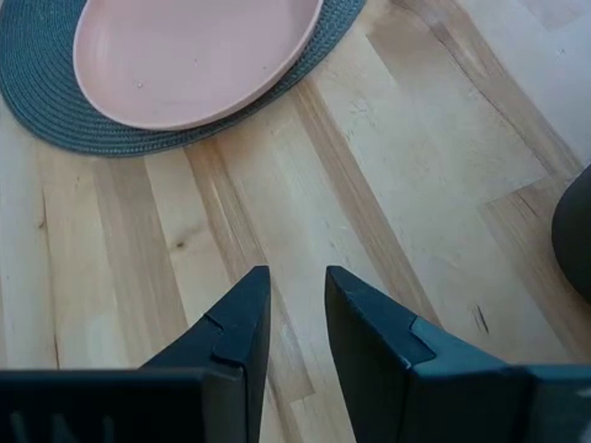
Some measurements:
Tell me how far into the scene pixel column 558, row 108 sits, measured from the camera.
~22.5 centimetres

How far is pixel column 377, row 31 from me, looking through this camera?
~26.3 centimetres

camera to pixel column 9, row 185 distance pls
~30.3 centimetres

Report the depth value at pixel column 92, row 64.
~29.0 centimetres

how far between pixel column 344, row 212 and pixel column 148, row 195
~13.5 centimetres

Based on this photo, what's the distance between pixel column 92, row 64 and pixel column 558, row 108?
~30.8 centimetres

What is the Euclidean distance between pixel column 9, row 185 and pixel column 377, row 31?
~30.0 centimetres

